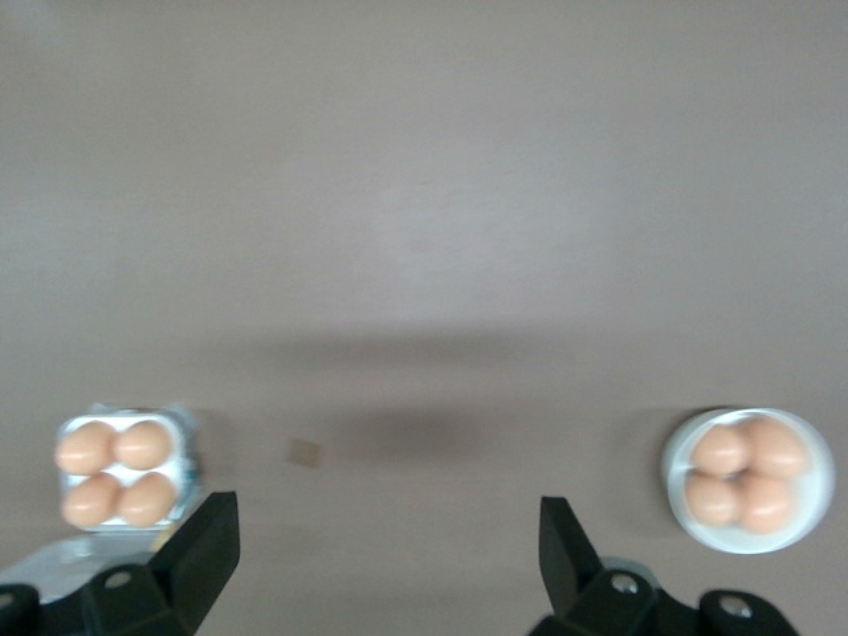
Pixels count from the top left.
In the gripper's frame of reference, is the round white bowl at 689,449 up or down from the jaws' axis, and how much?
down by 7.3 cm
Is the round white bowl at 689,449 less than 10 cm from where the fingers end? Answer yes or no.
no
